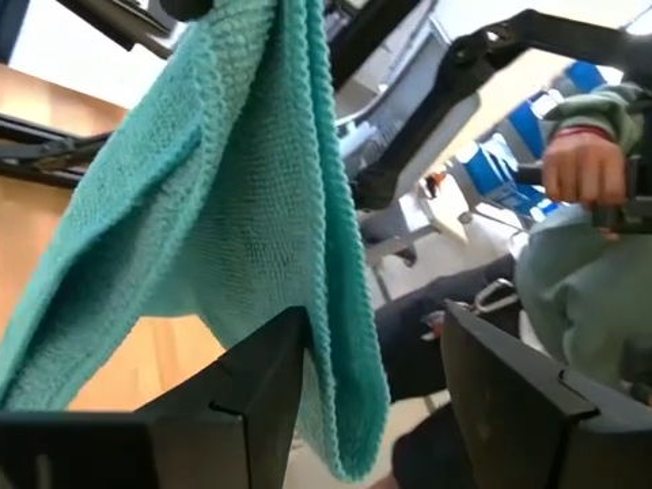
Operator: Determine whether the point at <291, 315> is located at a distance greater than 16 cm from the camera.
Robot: nope
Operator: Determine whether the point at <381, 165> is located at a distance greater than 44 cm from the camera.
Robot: yep
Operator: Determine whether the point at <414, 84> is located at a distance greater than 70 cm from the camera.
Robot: yep
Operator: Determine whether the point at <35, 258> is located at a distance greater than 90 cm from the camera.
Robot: nope
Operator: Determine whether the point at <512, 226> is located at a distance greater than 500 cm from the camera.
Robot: nope
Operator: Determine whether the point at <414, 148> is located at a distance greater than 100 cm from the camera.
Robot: nope
